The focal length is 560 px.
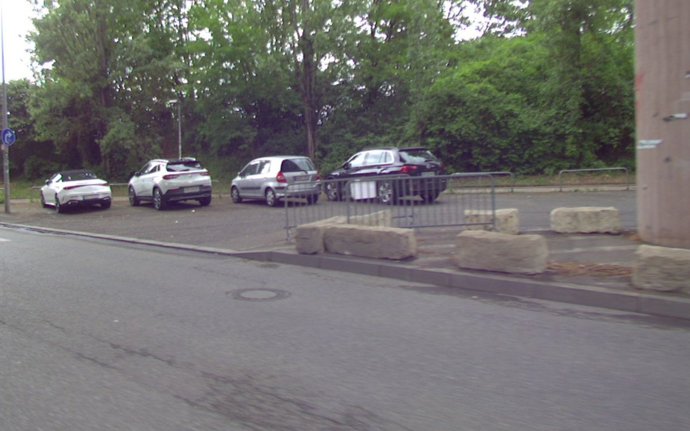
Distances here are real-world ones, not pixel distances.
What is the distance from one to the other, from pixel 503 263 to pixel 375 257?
1853 millimetres

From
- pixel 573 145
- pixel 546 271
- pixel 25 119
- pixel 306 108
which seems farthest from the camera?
pixel 25 119

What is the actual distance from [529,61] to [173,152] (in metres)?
19.3

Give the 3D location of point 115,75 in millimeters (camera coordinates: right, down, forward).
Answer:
(-11792, -6996, 27144)

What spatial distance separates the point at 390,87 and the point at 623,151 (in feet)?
35.2

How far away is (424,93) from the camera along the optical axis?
2744cm

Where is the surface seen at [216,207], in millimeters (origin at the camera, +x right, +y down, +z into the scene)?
(-4311, -266, 18540)

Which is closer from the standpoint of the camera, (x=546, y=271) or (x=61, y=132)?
(x=546, y=271)

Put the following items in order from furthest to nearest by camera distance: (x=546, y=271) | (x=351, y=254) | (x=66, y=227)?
1. (x=66, y=227)
2. (x=351, y=254)
3. (x=546, y=271)

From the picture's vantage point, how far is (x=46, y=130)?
87.0 feet

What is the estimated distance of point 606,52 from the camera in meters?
24.0

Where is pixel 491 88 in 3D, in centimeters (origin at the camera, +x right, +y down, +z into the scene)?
(615, -532, 2485)

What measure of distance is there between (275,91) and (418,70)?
780cm

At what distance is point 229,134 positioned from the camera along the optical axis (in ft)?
83.7

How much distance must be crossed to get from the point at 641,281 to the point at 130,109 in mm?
27277

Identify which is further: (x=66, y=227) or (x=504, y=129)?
(x=504, y=129)

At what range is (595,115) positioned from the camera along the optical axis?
2663cm

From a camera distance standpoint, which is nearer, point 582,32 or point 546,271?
point 546,271

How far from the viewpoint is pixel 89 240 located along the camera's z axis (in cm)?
1292

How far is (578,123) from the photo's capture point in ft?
81.9

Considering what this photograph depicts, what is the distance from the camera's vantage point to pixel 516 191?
20293mm

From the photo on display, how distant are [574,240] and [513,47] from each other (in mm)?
22206

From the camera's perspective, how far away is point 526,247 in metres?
7.57
